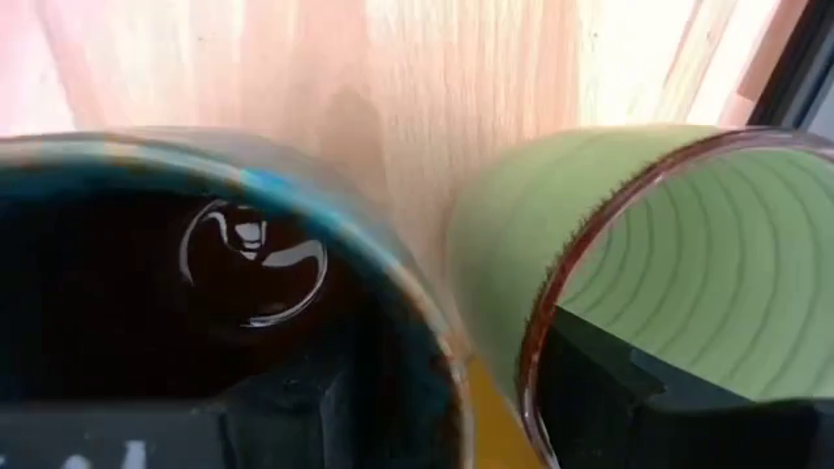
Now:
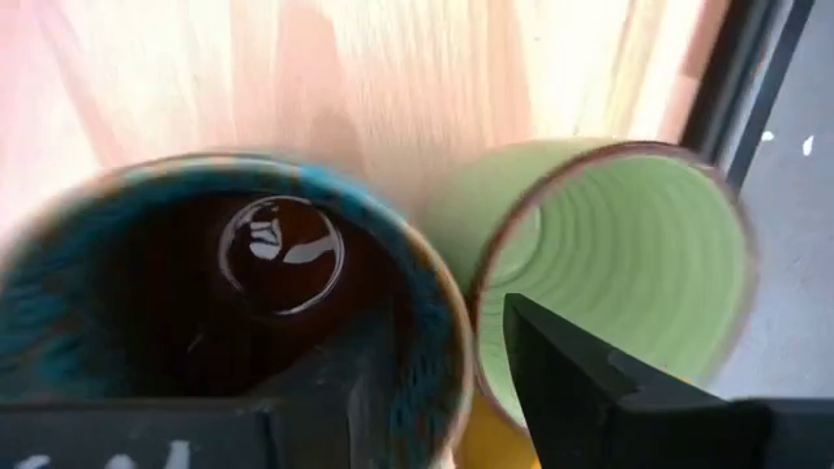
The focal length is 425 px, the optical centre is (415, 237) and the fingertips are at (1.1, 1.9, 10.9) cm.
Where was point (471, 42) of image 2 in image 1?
[521, 29]
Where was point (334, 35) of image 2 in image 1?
[365, 6]
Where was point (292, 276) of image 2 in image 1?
[270, 280]
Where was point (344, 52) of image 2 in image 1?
[375, 29]
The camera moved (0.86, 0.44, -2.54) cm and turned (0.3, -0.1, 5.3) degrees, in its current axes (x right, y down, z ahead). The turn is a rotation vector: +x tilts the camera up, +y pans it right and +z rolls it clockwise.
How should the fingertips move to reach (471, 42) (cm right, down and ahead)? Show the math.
Match in image 1: (521, 29)
Lens distortion: small
Without the rotation = (521, 29) rotated by (-0.3, 0.1, -5.3) degrees = (502, 23)
Shift in x = 502 - 471 = 31 px
Pixels from centre = 502 - 415 = 87 px
Depth = (focal length × move right - pixels from centre × move ahead) / shift = (425 × 0.86 - 87 × (-2.54)) / 31 = (365.5 - (-220.98)) / 31 = 586.48 / 31 = 18.9 cm
Right of the camera = (x - centre x) × depth / focal length = (471 - 415) × 18.9 / 425 = 2.5 cm
Down from the camera = (y - centre y) × depth / focal length = (42 - 237) × 18.9 / 425 = -8.7 cm
From the fingertips = (right, down, depth) - fingertips = (2.5, -8.7, 18.9) - (1.1, 1.9, 10.9) = (1.4, -10.6, 8.0) cm
If I closed now, would that point be between the fingertips? no
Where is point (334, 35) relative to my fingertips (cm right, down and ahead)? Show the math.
Match in image 1: (365, 6)
Lens distortion: small
Without the rotation = (365, 6) rotated by (-0.3, 0.1, -5.3) degrees = (345, 14)
Shift in y = 14 - 35 = -21 px
Pixels from centre = 14 - 237 = -223 px
Depth = (focal length × move down - pixels from centre × move ahead) / shift = (425 × 0.44 - (-223) × (-2.54)) / (-21) = (187 - 566.42) / (-21) = -379.42 / (-21) = 18.1 cm
Right of the camera = (x - centre x) × depth / focal length = (334 - 415) × 18.1 / 425 = -3.4 cm
Down from the camera = (y - centre y) × depth / focal length = (35 - 237) × 18.1 / 425 = -8.6 cm
From the fingertips = (right, down, depth) - fingertips = (-3.4, -8.6, 18.1) - (1.1, 1.9, 10.9) = (-4.5, -10.5, 7.2) cm
If I closed now, would that point be between the fingertips? no
